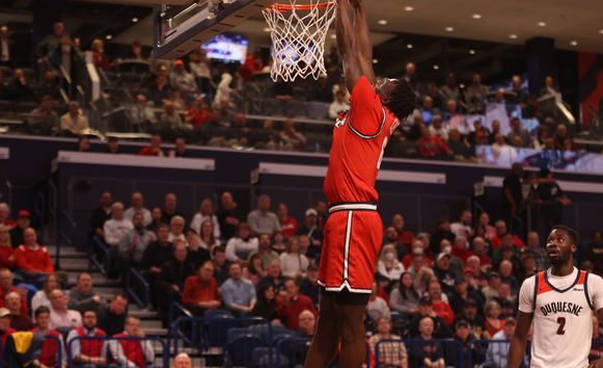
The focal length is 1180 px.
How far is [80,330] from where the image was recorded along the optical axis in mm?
15457

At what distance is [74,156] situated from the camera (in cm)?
2217

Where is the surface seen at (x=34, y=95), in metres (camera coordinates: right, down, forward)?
(-5.08, -1.69, 22.73)

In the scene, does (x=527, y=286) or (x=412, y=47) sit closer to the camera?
(x=527, y=286)

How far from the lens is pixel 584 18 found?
3069 centimetres

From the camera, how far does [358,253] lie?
7.52 m

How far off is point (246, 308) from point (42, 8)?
1340 cm

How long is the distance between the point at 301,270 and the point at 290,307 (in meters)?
1.73

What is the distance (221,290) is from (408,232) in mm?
5891

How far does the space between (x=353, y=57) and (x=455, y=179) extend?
18.9 meters

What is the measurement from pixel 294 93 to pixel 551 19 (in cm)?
913

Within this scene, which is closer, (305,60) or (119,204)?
(305,60)

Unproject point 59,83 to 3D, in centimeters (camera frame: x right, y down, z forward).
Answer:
(-469, -194, 2312)

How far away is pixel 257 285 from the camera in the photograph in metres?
17.4

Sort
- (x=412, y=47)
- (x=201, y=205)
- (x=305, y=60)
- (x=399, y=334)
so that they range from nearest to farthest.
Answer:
1. (x=305, y=60)
2. (x=399, y=334)
3. (x=201, y=205)
4. (x=412, y=47)

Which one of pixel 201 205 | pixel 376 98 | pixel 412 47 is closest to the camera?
pixel 376 98

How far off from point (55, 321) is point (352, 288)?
29.8 feet

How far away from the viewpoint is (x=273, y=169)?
79.5ft

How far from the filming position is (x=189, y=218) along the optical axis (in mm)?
21610

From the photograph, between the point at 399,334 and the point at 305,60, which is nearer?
the point at 305,60

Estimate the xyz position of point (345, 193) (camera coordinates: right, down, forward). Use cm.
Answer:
(28, 6, 755)

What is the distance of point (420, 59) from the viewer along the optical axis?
3336 cm

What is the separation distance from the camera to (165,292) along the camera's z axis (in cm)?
1817
